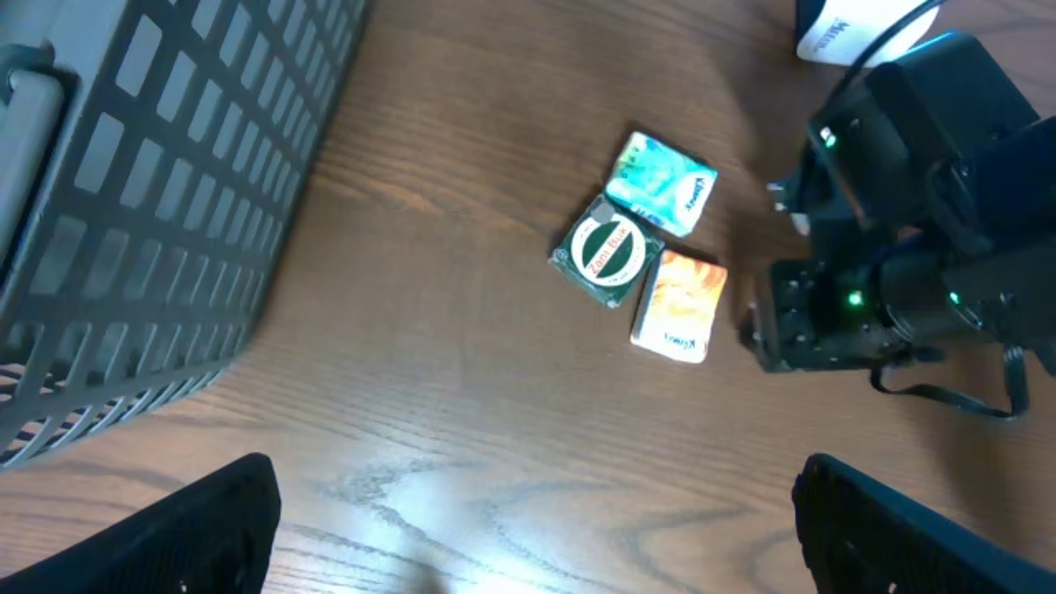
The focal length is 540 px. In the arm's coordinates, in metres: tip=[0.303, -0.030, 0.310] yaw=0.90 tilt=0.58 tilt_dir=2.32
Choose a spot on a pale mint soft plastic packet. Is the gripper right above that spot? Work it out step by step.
Pale mint soft plastic packet: at (662, 183)
Spot straight below the gripper: (487, 387)
Offset right in the image ≈ 0.127 m
Offset up in the image ≈ 0.154 m
Image right, in the arm's axes = (cos(yaw), sin(yaw)) = (cos(0.90), sin(0.90)) = (0.622, 0.783)
Image up, in the arm's axes = (-sin(yaw), cos(yaw)) = (-0.783, 0.622)
Move = offset right · image right + offset up · image up = 0.127 · (0.622, 0.783) + 0.154 · (-0.783, 0.622) = (-0.042, 0.195) m
Target = tip + move = (0.303, -0.030) + (-0.042, 0.195) = (0.261, 0.165) m
Length of the move = √((-0.042)² + 0.195²) = 0.199 m
Lined up (within 0.02 m)? 0.199 ≥ 0.02, so no
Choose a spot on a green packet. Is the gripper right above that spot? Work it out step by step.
Green packet: at (606, 253)
Spot straight below the gripper: (487, 387)
Offset right in the image ≈ 0.086 m
Offset up in the image ≈ 0.102 m
Image right, in the arm's axes = (cos(yaw), sin(yaw)) = (cos(0.90), sin(0.90)) = (0.622, 0.783)
Image up, in the arm's axes = (-sin(yaw), cos(yaw)) = (-0.783, 0.622)
Move = offset right · image right + offset up · image up = 0.086 · (0.622, 0.783) + 0.102 · (-0.783, 0.622) = (-0.026, 0.131) m
Target = tip + move = (0.303, -0.030) + (-0.026, 0.131) = (0.277, 0.101) m
Length of the move = √((-0.026)² + 0.131²) = 0.134 m
Lined up (within 0.02 m)? 0.134 ≥ 0.02, so no
